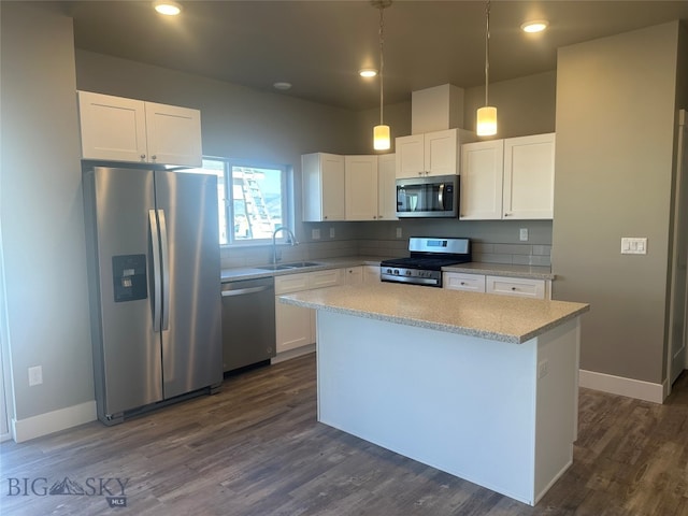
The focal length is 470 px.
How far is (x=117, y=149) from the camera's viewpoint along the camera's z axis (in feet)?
10.7

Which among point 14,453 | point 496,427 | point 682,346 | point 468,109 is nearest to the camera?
point 496,427

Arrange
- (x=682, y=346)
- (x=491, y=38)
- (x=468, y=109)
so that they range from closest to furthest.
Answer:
(x=491, y=38)
(x=682, y=346)
(x=468, y=109)

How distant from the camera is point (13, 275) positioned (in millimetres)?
2889

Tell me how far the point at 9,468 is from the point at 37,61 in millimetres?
2432

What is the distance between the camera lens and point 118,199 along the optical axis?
3.08 meters

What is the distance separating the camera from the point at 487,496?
233 centimetres

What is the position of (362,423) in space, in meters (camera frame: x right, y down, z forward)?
(0.12, 1.04, 2.94)

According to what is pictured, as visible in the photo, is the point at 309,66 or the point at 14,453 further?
the point at 309,66

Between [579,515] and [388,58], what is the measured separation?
3.41m

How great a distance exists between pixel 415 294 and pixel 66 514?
2.17m

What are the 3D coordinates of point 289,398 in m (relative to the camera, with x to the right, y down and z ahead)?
(-0.42, 1.09, 3.62)

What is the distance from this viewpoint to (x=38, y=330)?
3.00 m

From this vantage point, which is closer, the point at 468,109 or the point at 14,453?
the point at 14,453

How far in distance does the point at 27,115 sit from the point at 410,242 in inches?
149

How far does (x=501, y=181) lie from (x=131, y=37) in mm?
3249

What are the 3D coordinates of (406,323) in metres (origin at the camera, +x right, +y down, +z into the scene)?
(0.31, 0.32, 2.26)

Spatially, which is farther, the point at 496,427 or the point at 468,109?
the point at 468,109

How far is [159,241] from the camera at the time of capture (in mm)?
3252

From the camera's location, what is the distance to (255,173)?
16.2ft

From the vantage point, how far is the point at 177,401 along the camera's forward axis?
3.54 meters

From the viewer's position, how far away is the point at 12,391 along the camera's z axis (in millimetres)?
2939

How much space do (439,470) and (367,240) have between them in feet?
12.3
